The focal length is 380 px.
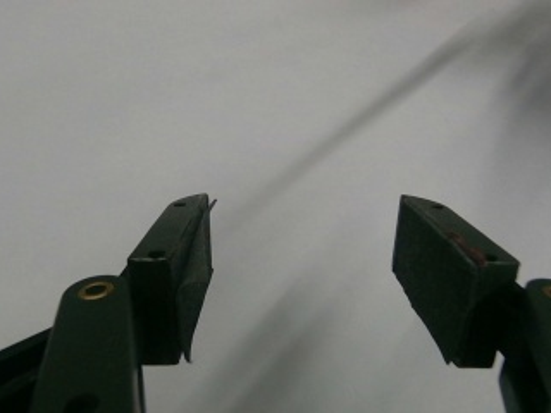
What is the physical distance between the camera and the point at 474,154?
18.5cm

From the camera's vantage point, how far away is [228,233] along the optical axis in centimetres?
15.2

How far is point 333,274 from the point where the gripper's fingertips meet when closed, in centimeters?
4.0

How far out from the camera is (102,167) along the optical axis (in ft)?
0.542

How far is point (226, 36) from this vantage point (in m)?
0.221

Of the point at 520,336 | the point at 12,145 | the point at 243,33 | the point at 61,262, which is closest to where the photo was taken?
the point at 520,336

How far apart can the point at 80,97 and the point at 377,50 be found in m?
0.168

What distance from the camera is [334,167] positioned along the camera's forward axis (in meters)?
0.174

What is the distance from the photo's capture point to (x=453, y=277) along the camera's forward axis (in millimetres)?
77

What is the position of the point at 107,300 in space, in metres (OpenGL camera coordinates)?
(-0.030, -0.017, -0.066)

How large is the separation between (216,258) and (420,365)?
0.273 ft

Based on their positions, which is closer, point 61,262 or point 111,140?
point 61,262

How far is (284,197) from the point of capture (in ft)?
0.536

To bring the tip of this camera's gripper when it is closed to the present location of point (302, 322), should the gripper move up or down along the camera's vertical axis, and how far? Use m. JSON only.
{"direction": "down", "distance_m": 0.034}

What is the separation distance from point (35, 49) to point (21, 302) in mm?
150

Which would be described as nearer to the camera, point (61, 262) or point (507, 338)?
point (507, 338)

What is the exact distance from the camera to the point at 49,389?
1.91 inches

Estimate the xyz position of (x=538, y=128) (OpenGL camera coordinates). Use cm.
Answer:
(13.8, 4.1, -19.8)

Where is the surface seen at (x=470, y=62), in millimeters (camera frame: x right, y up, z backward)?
(116, 85, -223)

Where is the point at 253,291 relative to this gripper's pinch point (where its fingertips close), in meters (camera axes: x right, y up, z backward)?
(-0.015, -0.024, -0.026)

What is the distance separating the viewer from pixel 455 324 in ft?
0.250

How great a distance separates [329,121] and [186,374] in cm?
13.2

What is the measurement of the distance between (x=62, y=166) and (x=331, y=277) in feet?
0.416

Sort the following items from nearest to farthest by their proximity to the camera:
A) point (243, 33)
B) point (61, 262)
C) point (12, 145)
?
point (61, 262), point (12, 145), point (243, 33)

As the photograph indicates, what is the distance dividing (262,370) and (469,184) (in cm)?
12.4

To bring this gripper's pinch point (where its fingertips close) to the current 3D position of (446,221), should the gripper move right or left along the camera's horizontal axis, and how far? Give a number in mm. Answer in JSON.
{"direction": "right", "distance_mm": 32}

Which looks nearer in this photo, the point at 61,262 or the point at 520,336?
the point at 520,336
